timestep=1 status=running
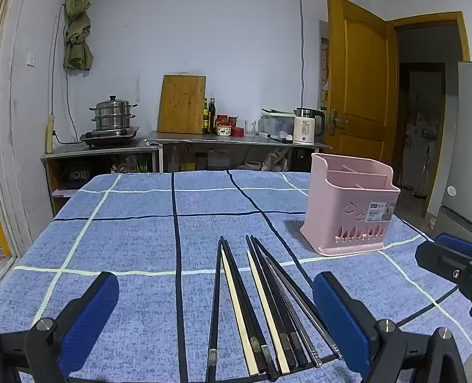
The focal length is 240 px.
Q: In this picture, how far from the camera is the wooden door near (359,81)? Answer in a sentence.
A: The wooden door near (359,81) sits about 155 centimeters away.
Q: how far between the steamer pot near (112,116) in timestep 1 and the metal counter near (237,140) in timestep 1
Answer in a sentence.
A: It's about 79 centimeters.
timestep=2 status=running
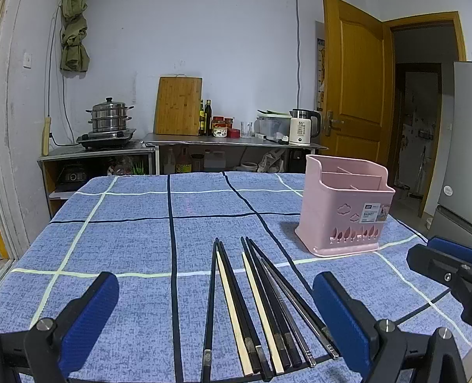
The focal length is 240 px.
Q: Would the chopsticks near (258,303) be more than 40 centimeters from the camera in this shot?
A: No.
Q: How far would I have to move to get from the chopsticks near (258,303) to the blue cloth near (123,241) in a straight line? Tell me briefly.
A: Estimated: 23 centimeters.
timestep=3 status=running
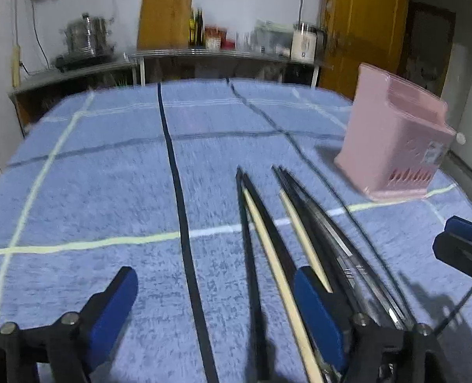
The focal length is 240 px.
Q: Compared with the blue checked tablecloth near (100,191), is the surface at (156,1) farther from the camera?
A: Yes.
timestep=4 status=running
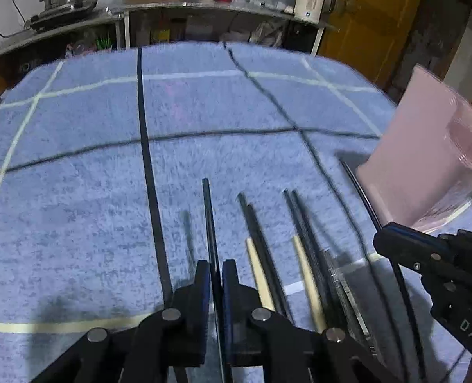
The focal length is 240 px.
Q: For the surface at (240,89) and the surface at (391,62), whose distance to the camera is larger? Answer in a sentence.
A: The surface at (391,62) is deeper.
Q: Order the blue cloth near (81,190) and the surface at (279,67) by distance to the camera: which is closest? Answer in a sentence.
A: The blue cloth near (81,190) is closest.
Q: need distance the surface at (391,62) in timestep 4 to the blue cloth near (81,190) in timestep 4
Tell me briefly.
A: Looks like 217 centimeters.
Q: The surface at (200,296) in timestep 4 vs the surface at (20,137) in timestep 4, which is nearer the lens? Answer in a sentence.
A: Pretty sure it's the surface at (200,296) in timestep 4.
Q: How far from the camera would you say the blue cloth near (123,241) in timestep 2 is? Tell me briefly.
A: Depth: 34 centimeters.
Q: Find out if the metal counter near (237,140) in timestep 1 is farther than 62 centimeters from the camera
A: Yes.
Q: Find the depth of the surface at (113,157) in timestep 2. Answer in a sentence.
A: That's 133 centimeters.
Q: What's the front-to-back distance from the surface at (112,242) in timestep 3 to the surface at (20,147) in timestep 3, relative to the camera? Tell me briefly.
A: Around 9 centimeters deeper.
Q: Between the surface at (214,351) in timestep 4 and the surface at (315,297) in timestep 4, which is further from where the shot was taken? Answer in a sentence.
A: I'd go with the surface at (315,297) in timestep 4.
